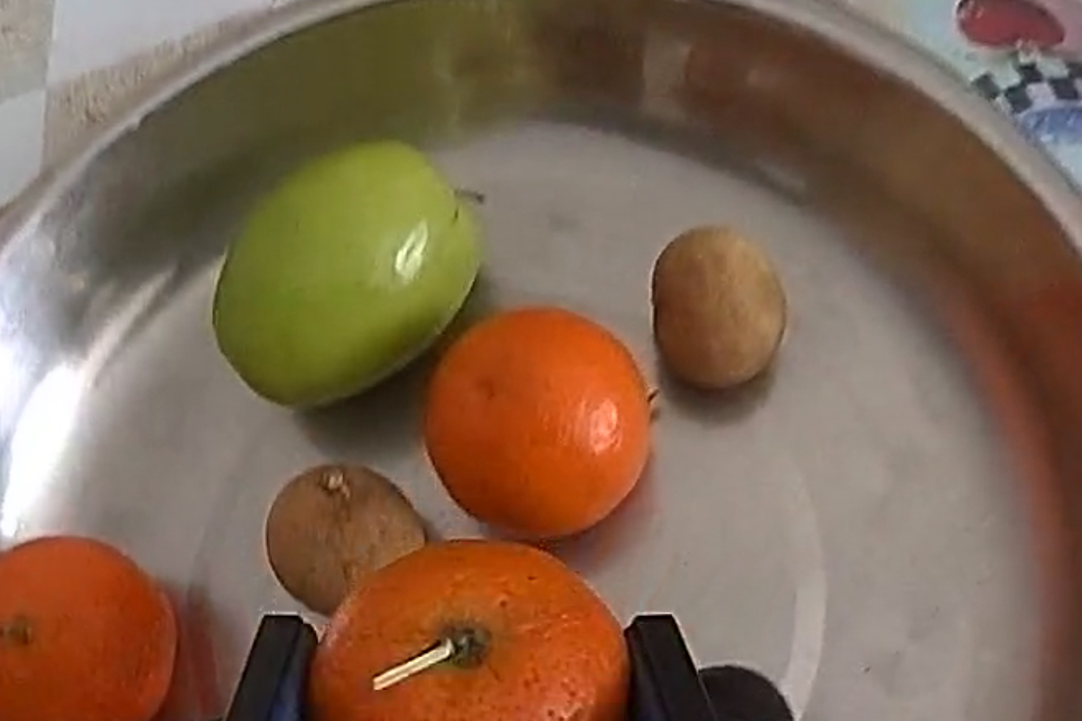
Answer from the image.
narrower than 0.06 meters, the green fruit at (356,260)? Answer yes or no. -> yes
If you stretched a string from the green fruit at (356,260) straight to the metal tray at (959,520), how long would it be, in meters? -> 0.110 meters
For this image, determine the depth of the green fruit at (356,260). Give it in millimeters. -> 163 millimeters
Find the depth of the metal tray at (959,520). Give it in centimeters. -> 15.3 centimeters
